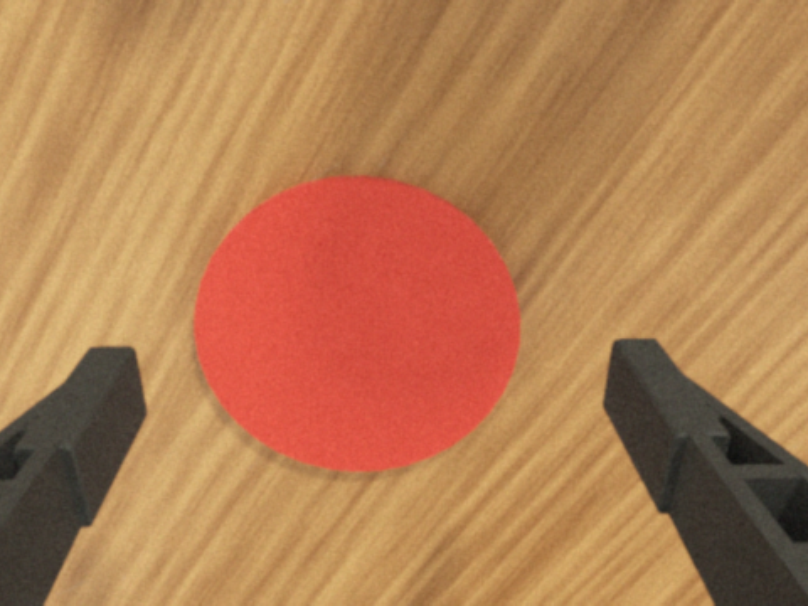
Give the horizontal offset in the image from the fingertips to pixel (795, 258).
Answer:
12.3 cm to the right
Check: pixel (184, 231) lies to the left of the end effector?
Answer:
Yes
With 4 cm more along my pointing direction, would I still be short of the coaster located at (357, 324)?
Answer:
Yes
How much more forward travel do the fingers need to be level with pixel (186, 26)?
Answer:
Around 5.9 cm
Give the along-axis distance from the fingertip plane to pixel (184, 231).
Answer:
Around 5.7 cm
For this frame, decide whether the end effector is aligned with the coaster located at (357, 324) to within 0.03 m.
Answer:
Yes
